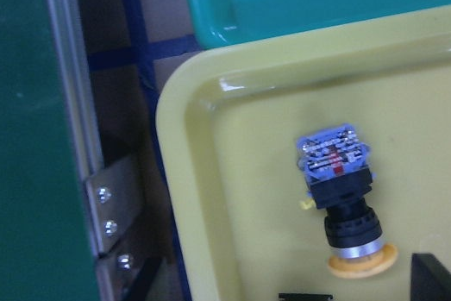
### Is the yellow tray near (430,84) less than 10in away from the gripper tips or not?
yes

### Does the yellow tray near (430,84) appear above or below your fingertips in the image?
above

